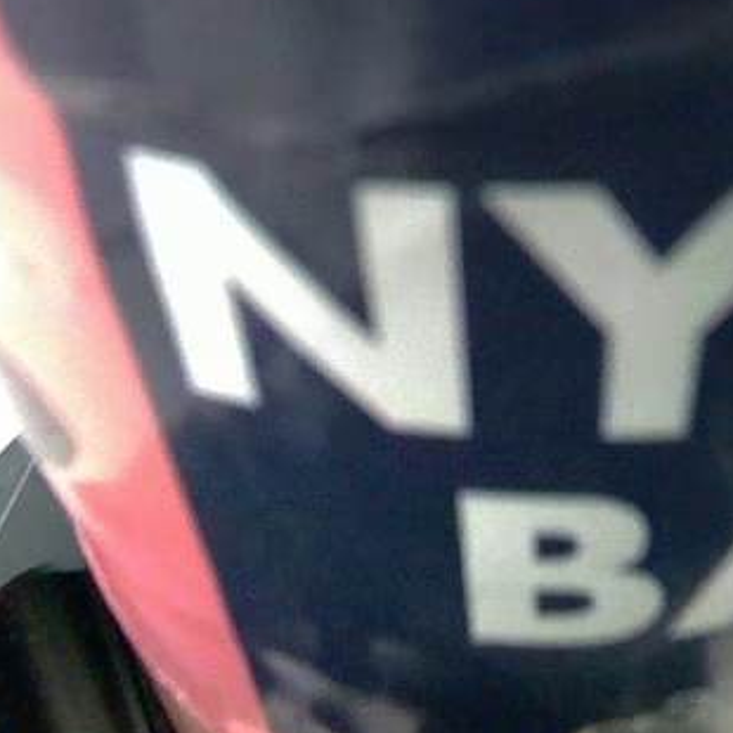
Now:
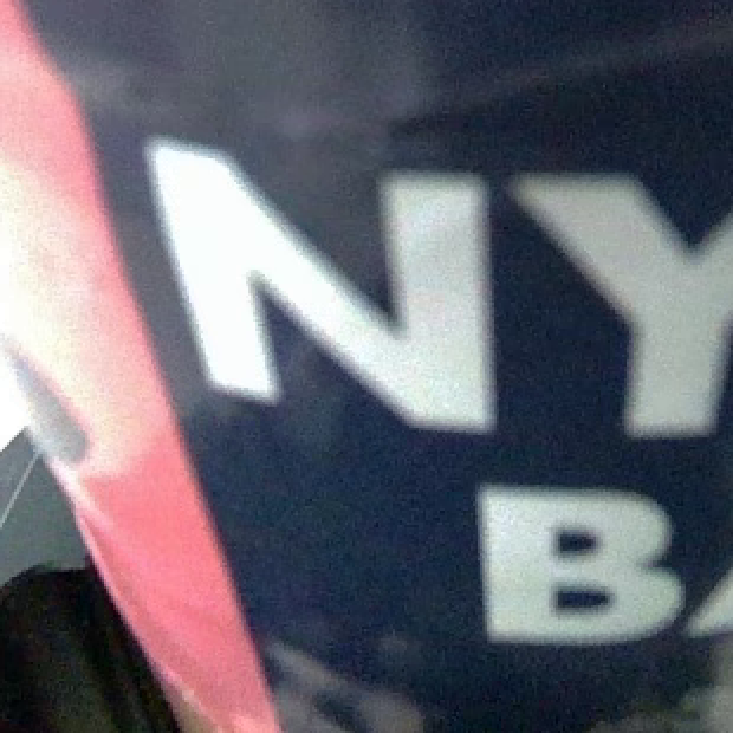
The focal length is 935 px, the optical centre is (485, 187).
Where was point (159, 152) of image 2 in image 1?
moved
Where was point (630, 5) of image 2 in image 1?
moved
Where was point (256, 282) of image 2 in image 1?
moved
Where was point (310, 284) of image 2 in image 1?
moved
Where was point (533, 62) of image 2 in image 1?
moved
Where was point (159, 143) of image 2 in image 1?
moved
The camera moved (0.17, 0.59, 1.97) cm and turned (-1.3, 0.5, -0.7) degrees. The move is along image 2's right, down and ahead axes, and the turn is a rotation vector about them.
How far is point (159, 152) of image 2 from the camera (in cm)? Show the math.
In image 1: it moved, so can't triangulate
Depth by eye: about 4.2 cm
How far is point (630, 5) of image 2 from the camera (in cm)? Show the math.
In image 1: it moved, so can't triangulate
Depth by eye: about 3.5 cm
